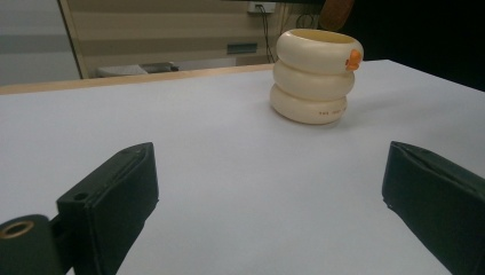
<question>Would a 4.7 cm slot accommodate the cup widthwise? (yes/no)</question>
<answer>No</answer>
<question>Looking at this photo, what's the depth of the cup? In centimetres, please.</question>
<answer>27.9 cm</answer>
